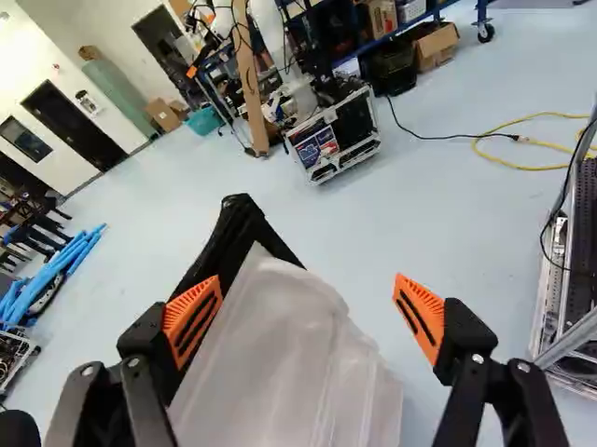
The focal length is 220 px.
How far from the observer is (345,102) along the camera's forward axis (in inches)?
48.75

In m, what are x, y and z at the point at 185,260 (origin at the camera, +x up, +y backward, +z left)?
(-0.213, -1.710, 0.942)

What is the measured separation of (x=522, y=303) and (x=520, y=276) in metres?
0.101

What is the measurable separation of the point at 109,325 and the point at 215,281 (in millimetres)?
2076

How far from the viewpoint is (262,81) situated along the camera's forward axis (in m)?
2.242

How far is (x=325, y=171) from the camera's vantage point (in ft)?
4.836

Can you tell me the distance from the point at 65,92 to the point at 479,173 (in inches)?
302.19

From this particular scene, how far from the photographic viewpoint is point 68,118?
496.9 cm

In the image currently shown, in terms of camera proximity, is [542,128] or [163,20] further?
[163,20]

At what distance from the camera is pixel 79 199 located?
5.259 meters

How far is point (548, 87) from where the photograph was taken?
127.0cm

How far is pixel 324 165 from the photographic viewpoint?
144.0 centimetres

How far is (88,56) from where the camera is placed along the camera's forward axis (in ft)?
15.652

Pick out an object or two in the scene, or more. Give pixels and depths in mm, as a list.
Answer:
- wheeled case (334, 135): 1343 mm

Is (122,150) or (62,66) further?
(122,150)

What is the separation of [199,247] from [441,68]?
2.542 metres

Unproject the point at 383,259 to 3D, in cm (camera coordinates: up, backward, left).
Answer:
(-12.2, -101.9, -34.8)

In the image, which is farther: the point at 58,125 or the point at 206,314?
the point at 58,125
